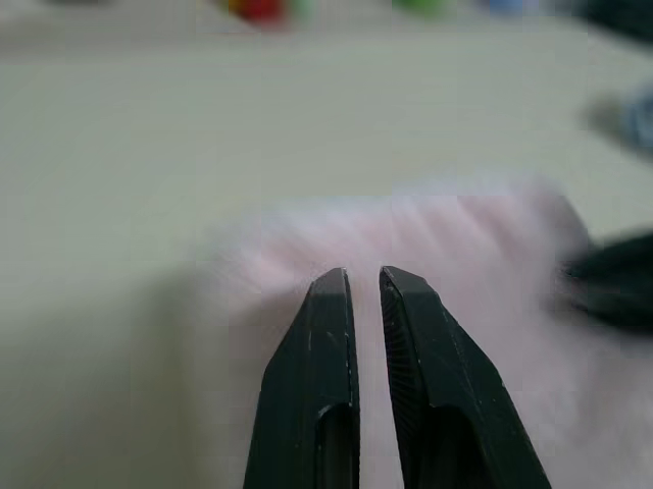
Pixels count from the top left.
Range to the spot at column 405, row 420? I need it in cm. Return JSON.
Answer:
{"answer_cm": 6.7}
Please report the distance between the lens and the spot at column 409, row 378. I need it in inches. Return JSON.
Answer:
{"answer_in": 2.6}
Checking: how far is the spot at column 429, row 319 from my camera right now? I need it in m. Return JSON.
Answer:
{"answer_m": 0.071}
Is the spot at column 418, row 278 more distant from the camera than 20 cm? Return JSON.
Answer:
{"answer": false}
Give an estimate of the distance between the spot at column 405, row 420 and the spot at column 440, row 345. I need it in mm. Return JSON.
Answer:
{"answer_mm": 14}
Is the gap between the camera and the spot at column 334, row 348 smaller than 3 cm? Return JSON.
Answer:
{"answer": false}
